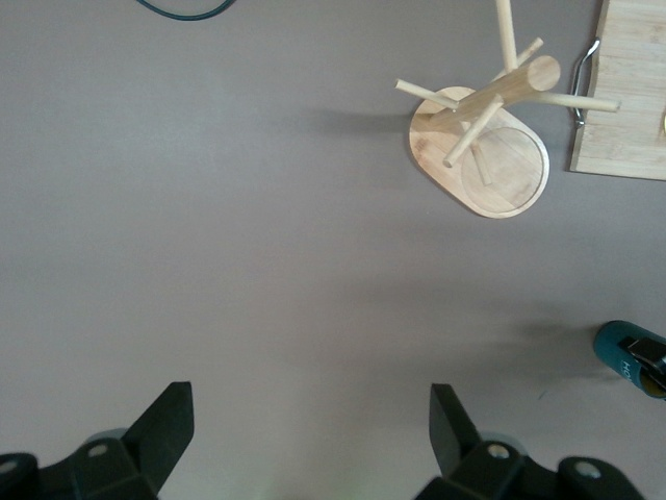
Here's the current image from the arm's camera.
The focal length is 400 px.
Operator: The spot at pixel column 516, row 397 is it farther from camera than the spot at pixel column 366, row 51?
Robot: yes
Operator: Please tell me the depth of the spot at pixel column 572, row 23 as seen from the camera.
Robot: 21.8 inches
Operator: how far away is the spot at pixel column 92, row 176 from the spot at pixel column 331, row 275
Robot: 14.7 inches
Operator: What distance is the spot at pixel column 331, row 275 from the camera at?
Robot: 24.0 inches
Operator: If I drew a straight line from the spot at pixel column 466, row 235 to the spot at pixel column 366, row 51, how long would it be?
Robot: 11.8 inches
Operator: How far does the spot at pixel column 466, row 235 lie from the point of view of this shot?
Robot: 23.8 inches
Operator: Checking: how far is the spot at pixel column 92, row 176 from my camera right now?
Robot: 22.6 inches
